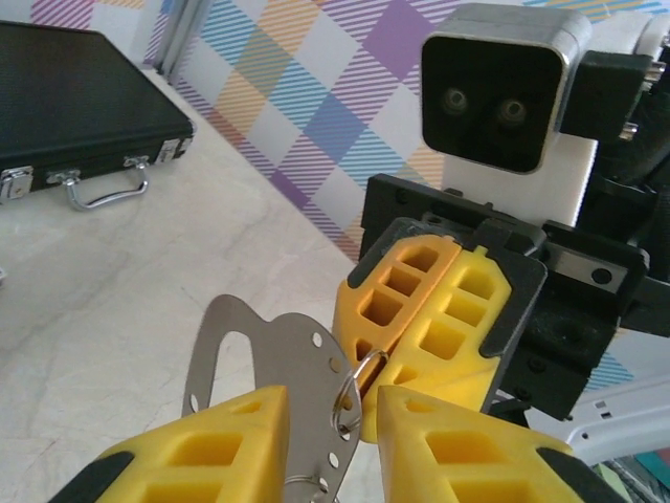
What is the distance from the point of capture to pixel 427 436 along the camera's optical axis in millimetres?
70

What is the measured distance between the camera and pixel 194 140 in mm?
656

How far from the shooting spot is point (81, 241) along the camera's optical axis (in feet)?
1.375

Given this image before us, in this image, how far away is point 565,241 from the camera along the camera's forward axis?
146 millimetres

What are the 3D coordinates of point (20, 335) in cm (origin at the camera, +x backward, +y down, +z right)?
(-33.1, 6.7, -25.1)

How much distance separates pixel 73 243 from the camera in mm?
413

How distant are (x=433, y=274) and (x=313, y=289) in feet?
1.543

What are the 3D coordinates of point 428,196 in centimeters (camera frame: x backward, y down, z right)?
(-15.7, -2.2, 3.8)

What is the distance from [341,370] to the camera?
10.8 centimetres

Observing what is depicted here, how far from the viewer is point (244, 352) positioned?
0.449 metres

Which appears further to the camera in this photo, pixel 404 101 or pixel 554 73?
pixel 404 101

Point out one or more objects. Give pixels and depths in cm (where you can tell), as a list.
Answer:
- small wire split ring (356, 393)
- keyring (263, 362)
- silver handle (108, 199): 46.3 cm

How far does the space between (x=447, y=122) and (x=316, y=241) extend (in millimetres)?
547

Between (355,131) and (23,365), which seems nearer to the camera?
(23,365)

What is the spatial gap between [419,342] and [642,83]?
0.087 m

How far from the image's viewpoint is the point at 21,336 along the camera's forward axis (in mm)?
332

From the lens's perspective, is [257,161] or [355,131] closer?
[355,131]

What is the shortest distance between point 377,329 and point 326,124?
2.140 ft
